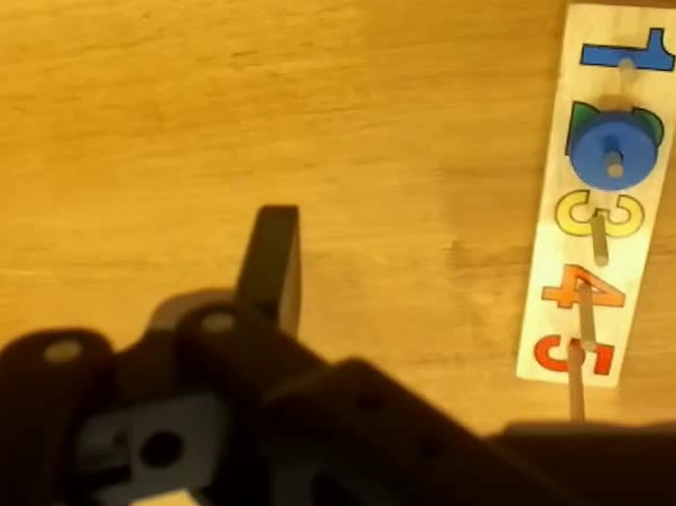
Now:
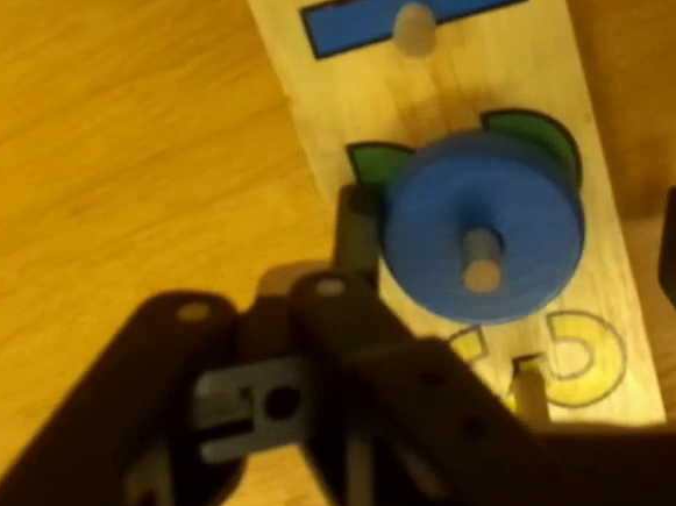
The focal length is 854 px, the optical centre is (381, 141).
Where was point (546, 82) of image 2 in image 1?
[664, 104]
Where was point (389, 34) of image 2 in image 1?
[613, 65]
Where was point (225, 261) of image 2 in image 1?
[484, 126]
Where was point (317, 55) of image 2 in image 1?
[580, 62]
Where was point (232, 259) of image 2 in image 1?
[488, 126]
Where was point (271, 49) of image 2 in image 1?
[564, 54]
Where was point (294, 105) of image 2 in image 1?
[561, 77]
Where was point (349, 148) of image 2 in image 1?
[574, 102]
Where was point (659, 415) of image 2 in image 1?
[643, 253]
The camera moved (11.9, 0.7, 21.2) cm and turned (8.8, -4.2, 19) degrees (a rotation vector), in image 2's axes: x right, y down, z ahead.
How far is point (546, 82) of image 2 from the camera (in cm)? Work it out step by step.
Same point in image 1: (664, 104)
Lens distortion: small
With the camera's turn undone = (664, 104) rotated by (-8.8, 4.2, -19) degrees = (727, 131)
Disparity in x = 727 − 546 = 181 px
Pixels from centre = 727 − 381 = 346 px
Depth = (focal length × move right − pixels from centre × move ahead) / disparity = (854 × 11.9 − 346 × 21.2) / 181 = (10162.6 − 7335.2) / 181 = 2827.4 / 181 = 15.6 cm
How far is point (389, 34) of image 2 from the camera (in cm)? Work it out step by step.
Same point in image 1: (613, 65)
Lens distortion: small
With the camera's turn undone = (613, 65) rotated by (-8.8, 4.2, -19) degrees = (662, 111)
Disparity in x = 662 − 389 = 273 px
Pixels from centre = 662 − 381 = 281 px
Depth = (focal length × move right − pixels from centre × move ahead) / disparity = (854 × 11.9 − 281 × 21.2) / 273 = (10162.6 − 5957.2) / 273 = 4205.4 / 273 = 15.4 cm
